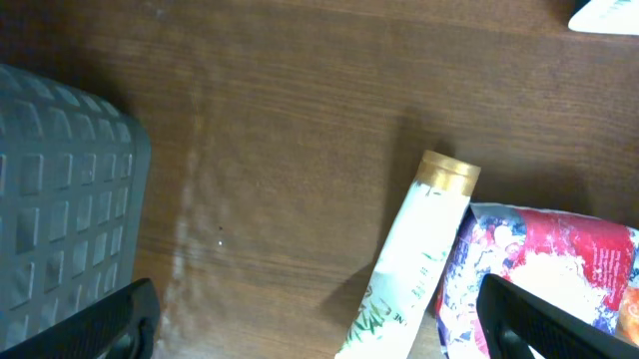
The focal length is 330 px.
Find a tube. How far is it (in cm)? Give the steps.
Position in the image: (409, 267)
Edge pixels: (382, 251), (439, 276)
Size in the image = √((439 − 382)² + (276 − 251)²) = 62 px
Physical size ≈ 5.6 cm
Distance = focal length × physical size / size in the image = 330 × 5.6 / 62 = 29.8 cm
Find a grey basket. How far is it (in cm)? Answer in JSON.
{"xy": [74, 145], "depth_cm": 22.1}
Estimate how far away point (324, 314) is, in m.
0.33
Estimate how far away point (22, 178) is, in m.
0.18
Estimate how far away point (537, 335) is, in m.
0.07
